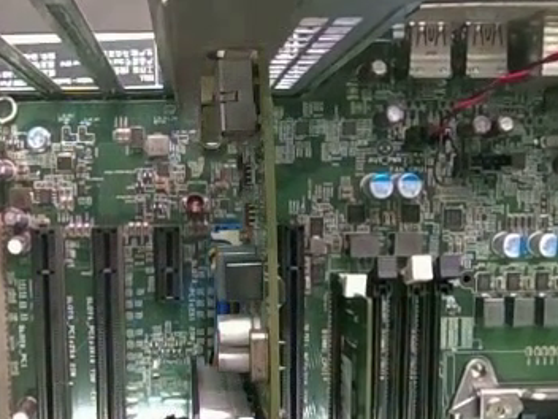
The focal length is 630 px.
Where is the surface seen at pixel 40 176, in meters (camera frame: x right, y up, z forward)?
(-0.080, 0.011, 0.202)

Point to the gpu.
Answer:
(268, 337)

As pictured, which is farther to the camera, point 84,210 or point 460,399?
point 460,399

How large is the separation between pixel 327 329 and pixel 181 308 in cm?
5.1

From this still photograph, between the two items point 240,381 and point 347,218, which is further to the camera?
point 347,218

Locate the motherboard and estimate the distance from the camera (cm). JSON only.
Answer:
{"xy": [130, 273], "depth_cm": 20.7}

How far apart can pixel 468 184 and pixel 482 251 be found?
2.4cm

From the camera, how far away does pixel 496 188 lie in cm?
22.6

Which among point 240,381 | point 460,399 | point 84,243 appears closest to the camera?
point 240,381

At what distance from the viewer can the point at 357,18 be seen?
0.123m

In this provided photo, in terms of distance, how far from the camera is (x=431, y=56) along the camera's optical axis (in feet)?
0.670

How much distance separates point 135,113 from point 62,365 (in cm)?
8.9

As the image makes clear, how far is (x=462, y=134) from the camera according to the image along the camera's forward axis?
220 mm

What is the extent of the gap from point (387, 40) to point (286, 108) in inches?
1.54

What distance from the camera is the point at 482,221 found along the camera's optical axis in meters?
0.226

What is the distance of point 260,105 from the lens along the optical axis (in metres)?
0.123

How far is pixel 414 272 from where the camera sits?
7.99 inches

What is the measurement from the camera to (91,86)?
190 mm

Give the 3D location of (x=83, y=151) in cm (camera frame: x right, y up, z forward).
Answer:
(-6.6, 2.0, 20.5)
